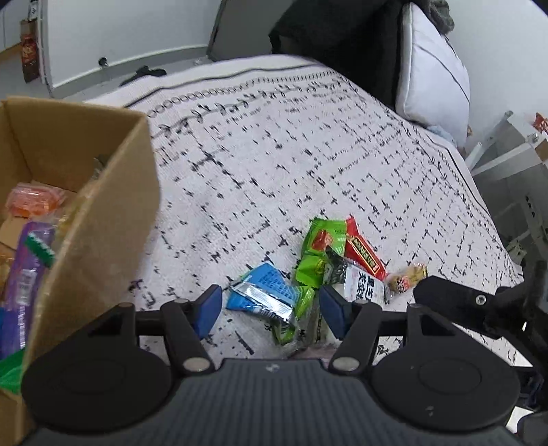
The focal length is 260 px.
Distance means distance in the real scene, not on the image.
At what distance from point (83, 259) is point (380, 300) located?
0.632ft

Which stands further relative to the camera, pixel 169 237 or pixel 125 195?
pixel 169 237

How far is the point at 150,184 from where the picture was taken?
14.3cm

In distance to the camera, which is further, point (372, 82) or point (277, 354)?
point (372, 82)

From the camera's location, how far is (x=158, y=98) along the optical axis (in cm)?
24.5

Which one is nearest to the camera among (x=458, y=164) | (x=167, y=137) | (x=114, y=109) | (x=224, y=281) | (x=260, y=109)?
(x=114, y=109)

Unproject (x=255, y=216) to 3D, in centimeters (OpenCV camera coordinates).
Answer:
(-1.4, -1.0, 21.7)

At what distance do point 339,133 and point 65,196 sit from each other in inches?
12.85

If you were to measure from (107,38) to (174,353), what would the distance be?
4.227ft

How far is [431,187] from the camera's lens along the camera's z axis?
0.347 m

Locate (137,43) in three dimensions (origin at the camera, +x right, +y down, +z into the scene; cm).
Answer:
(-64.1, -88.2, 84.9)

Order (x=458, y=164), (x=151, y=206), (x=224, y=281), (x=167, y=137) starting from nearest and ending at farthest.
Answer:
(x=151, y=206)
(x=224, y=281)
(x=167, y=137)
(x=458, y=164)

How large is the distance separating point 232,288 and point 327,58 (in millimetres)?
498

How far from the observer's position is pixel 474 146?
0.645m

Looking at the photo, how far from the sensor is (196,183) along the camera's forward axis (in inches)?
8.60

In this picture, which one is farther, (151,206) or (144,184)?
(151,206)

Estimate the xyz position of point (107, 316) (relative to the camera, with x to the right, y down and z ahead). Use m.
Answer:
(-0.061, 0.032, 0.076)

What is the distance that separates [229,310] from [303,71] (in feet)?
1.363

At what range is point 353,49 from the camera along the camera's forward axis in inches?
15.68

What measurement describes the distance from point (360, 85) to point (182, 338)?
0.531 metres

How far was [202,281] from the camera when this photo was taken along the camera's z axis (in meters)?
0.175

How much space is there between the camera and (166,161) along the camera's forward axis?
222 mm

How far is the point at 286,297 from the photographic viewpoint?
16.7 cm
